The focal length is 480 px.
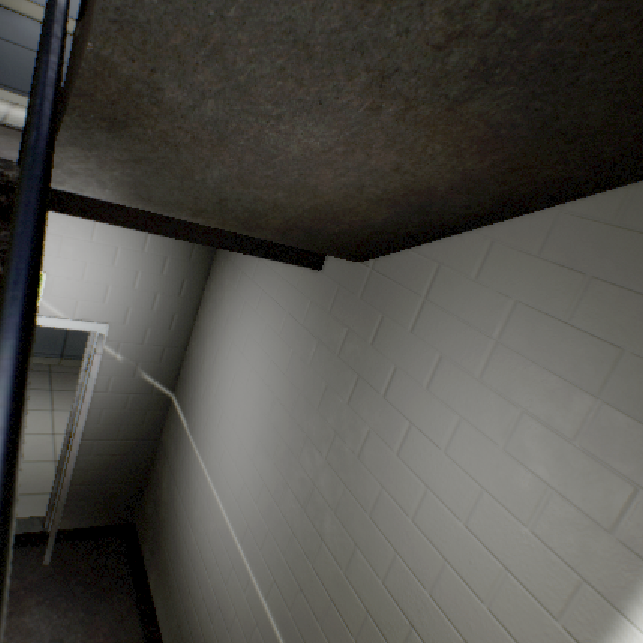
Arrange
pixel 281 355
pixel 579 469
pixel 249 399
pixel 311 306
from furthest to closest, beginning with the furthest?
pixel 249 399 → pixel 281 355 → pixel 311 306 → pixel 579 469

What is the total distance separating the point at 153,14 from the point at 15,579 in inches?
184

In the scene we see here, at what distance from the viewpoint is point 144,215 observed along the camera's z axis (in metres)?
2.15

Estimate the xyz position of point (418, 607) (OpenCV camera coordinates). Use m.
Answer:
(0.37, 1.12, 1.98)

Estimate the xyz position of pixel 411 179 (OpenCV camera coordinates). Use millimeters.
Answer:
(280, -454, 1522)

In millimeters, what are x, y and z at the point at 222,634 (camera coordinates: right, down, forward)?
(-657, 2029, 3194)

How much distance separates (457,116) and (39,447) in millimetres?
5840

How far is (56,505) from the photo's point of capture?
4.35 meters

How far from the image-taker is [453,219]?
186 cm

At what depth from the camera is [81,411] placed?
370 cm

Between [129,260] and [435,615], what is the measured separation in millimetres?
3159

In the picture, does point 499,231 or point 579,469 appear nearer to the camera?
point 579,469

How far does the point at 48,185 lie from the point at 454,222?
4.89ft

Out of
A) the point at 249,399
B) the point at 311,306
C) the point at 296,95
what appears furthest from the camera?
the point at 249,399

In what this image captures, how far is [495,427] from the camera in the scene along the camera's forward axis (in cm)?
180

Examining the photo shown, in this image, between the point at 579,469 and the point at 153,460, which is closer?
the point at 579,469

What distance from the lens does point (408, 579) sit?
2035 millimetres

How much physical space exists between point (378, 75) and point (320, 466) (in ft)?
6.67

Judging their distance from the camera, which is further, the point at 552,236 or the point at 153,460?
the point at 153,460

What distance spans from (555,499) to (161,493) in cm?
374

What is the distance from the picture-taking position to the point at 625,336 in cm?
149

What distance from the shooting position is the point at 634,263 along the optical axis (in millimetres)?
1490

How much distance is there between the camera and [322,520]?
251 centimetres
